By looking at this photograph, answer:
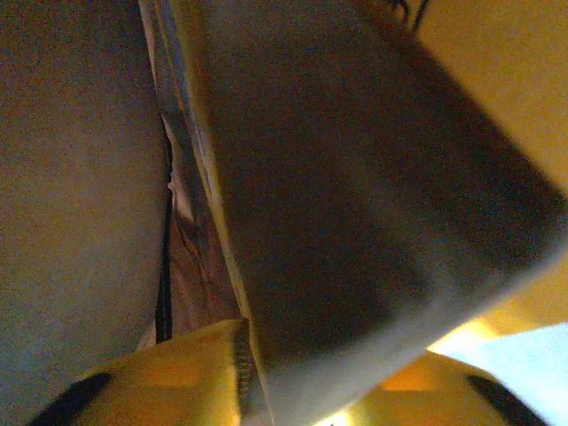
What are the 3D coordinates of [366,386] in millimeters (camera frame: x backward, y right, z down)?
(-61, 15, 31)

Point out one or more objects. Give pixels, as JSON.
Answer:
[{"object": "dark flat book", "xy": [355, 204]}]

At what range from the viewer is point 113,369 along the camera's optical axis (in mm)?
65

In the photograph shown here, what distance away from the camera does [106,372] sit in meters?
0.064

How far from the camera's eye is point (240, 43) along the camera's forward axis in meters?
0.133

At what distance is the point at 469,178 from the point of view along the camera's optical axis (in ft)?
0.318

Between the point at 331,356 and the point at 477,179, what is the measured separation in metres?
0.063

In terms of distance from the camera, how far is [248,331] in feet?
0.276

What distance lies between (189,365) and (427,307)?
55 mm

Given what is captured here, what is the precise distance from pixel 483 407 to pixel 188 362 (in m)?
0.053

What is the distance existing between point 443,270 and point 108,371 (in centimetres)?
7.7

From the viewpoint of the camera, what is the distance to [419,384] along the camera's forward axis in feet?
0.203

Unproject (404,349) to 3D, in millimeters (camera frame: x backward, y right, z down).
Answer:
(-74, 26, 29)

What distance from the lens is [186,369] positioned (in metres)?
0.070

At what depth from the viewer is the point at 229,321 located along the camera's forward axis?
88 millimetres
